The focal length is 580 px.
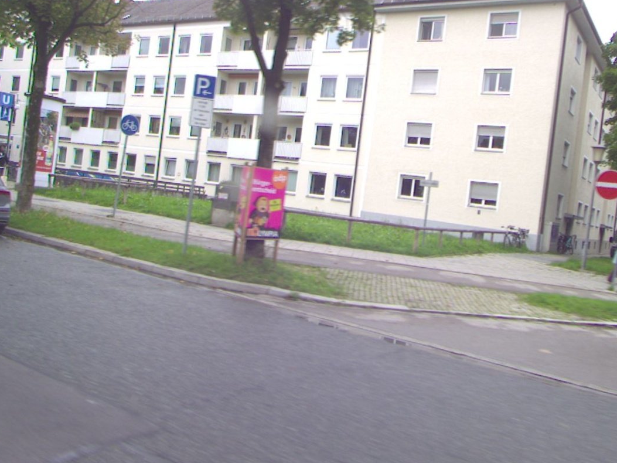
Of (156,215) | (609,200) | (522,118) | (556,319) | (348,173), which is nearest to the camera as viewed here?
(556,319)

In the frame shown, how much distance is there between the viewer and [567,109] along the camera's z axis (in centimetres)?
3027

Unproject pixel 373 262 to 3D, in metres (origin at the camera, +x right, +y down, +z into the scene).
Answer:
(1.60, 0.72, 14.02)

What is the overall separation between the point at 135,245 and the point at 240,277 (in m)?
3.35

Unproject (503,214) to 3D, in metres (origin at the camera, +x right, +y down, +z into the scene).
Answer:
(10.14, -0.85, 29.18)

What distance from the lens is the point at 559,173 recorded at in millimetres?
30435

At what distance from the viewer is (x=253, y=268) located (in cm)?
1016

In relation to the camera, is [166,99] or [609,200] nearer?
[609,200]

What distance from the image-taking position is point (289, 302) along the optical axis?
900cm

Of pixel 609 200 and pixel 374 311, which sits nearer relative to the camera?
pixel 374 311

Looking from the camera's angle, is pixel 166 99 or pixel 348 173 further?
pixel 166 99

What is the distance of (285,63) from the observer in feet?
34.7

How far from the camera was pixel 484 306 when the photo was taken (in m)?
10.3

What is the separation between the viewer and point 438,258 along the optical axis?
16.9 metres

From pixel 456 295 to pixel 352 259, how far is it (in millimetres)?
3495

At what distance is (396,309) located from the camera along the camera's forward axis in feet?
30.4

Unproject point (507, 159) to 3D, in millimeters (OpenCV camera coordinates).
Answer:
(10315, -3604, 29127)

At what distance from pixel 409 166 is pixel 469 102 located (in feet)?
15.5

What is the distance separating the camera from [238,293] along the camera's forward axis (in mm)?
9292

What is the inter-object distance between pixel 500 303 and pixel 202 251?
5935 mm

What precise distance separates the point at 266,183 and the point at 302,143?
2671 cm

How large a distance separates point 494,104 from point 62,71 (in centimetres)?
3857

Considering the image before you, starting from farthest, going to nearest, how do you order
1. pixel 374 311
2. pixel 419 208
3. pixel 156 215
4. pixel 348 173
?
1. pixel 348 173
2. pixel 419 208
3. pixel 156 215
4. pixel 374 311
